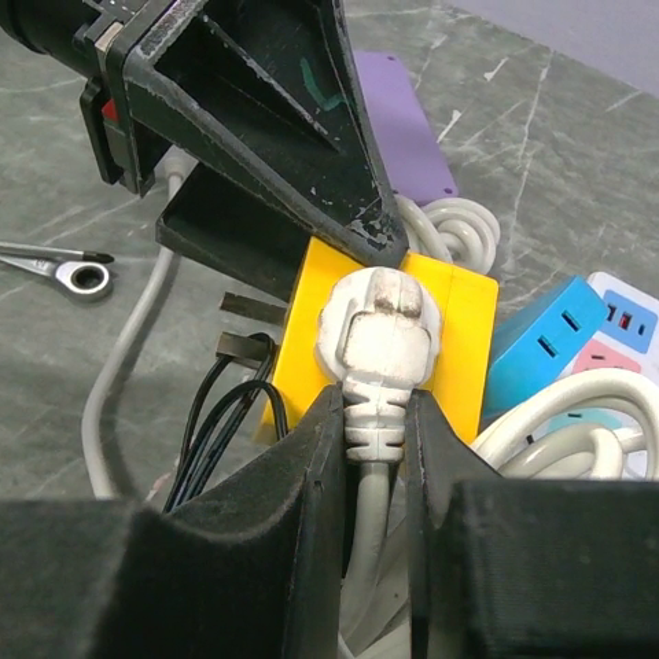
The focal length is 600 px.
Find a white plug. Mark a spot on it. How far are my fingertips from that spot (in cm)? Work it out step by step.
Where the fingertips would meet: pixel (383, 401), depth ≈ 14.9 cm
White plug: pixel (376, 343), depth ≈ 13.0 cm
Forward = object depth - fingertip depth = 13.0 - 14.9 = -1.9 cm
Right of the fingertips ≈ -0.1 cm
Down from the fingertips ≈ -1.5 cm
Distance = √(forward² + right² + down²) = √((-1.9)² + (-0.1)² + (-1.5)²) = 2.4 cm
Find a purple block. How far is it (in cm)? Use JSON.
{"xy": [418, 170], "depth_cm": 41.0}
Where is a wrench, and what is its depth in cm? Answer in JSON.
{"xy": [81, 278], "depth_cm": 32.0}
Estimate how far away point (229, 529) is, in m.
0.07
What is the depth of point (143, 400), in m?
0.29
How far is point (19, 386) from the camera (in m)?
0.28
